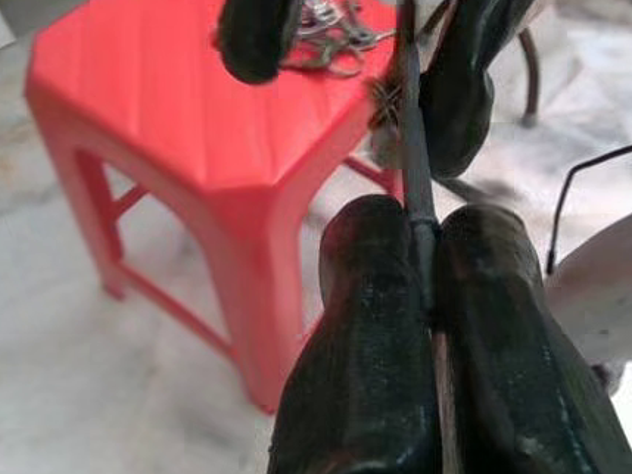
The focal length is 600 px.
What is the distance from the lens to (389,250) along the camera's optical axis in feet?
0.275

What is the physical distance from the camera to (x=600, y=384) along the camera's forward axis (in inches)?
2.52

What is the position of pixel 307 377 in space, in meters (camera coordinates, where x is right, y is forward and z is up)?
(-0.001, 0.066, -0.015)

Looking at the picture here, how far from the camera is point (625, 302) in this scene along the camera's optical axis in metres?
0.348

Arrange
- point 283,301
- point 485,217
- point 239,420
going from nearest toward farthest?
point 485,217 → point 283,301 → point 239,420

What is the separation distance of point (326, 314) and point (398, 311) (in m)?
0.011

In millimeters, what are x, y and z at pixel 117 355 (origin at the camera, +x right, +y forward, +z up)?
(-274, 861, -163)

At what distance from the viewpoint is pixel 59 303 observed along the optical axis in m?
0.901

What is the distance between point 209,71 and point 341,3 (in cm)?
13.5

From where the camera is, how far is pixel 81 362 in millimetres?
860

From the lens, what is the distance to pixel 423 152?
0.117 m

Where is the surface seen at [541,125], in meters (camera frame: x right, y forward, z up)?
(0.418, 1.064, 0.207)

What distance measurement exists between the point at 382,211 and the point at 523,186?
0.976 m

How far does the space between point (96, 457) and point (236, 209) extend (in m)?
0.513

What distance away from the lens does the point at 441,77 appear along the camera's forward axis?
0.113 meters

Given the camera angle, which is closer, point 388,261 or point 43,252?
point 388,261

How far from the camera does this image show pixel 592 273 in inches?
14.50

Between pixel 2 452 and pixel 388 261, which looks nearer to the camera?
pixel 388 261

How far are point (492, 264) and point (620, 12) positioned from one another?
137.5cm

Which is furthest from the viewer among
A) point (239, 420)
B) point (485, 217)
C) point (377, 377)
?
point (239, 420)

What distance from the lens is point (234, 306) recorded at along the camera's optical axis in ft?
1.896

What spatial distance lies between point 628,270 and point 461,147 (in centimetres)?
27.1

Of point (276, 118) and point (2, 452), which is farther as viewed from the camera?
point (2, 452)
